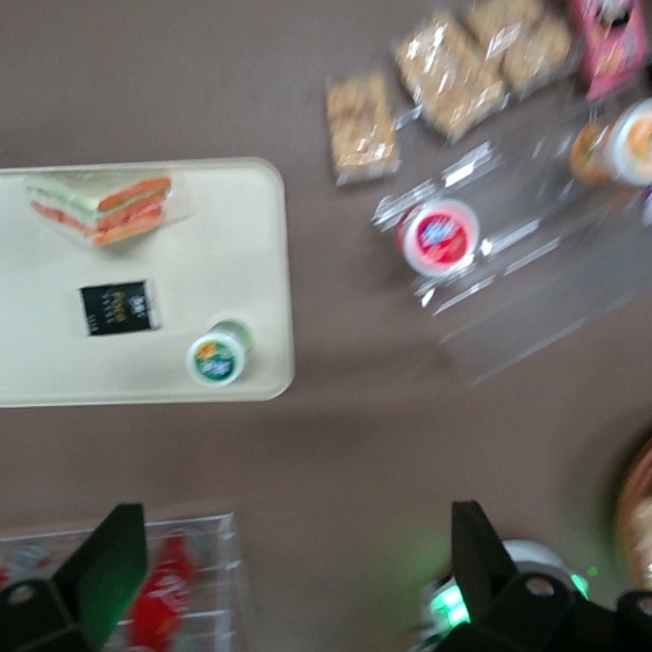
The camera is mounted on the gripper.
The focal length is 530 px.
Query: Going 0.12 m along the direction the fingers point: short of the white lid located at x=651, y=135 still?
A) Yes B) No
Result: A
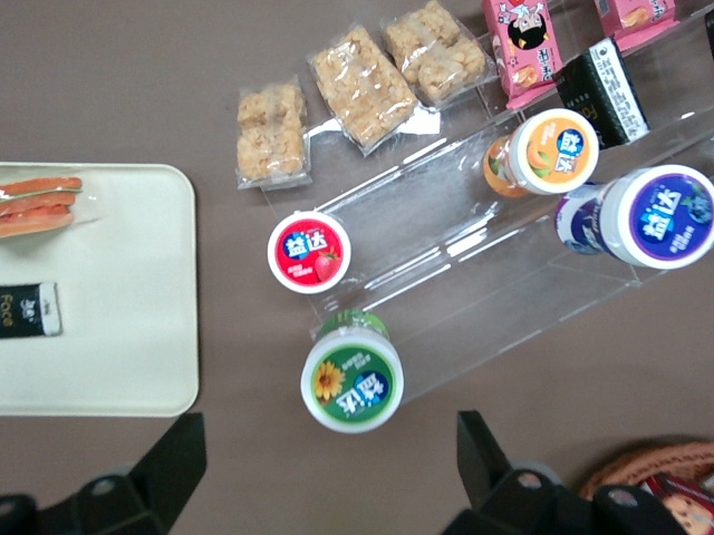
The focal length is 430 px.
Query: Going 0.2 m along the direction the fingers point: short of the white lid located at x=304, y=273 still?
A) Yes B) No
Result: B
